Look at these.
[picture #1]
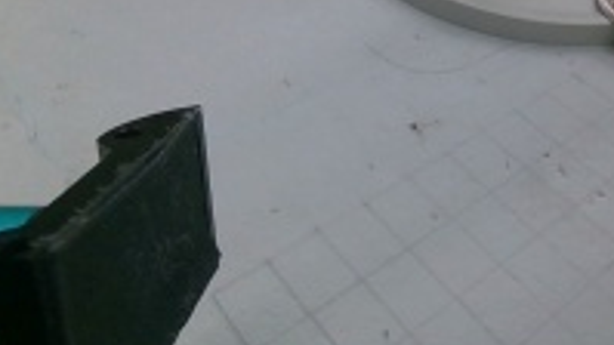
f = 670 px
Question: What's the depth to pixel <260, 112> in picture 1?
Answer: about 10.6 inches

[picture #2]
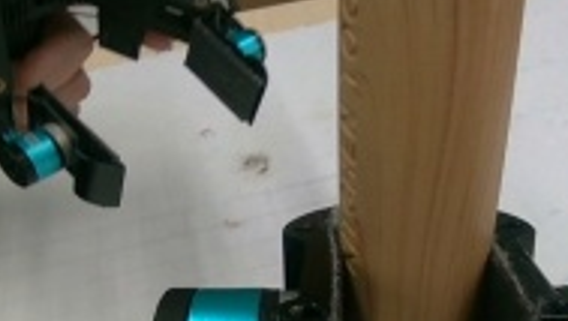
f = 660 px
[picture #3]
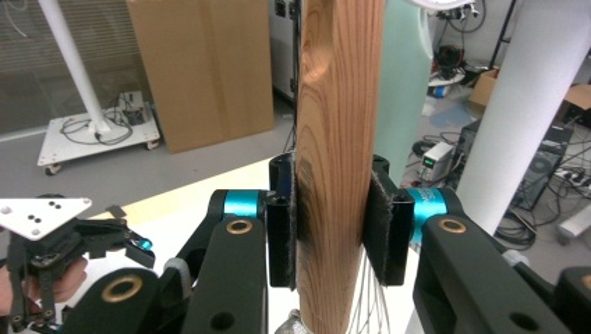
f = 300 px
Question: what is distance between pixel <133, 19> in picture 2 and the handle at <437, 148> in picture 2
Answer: about 8.5 inches

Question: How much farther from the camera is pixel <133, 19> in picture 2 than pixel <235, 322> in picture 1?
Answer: 2.5 inches

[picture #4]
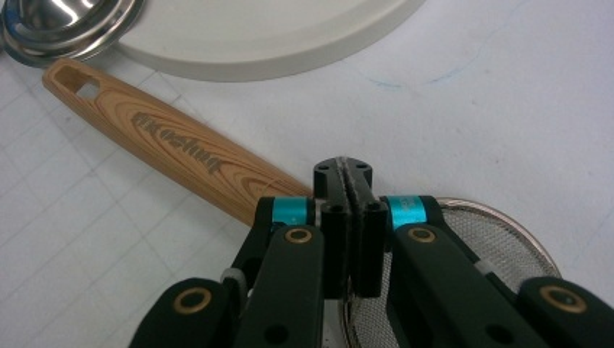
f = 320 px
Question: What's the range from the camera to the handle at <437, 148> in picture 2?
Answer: about 3.1 inches

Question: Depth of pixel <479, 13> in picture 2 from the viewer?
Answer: about 2.9 inches

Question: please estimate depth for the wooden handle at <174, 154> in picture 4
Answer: about 4.5 inches

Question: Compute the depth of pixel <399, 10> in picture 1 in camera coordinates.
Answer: about 12.3 inches

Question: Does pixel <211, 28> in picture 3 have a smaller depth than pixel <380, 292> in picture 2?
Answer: no

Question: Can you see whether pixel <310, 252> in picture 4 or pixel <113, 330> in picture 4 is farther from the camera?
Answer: pixel <113, 330> in picture 4

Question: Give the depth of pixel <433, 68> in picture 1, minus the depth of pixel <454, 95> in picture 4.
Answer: 6.2 inches

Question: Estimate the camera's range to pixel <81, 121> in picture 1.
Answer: about 10.6 inches

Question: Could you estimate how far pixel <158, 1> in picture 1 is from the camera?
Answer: about 12.6 inches

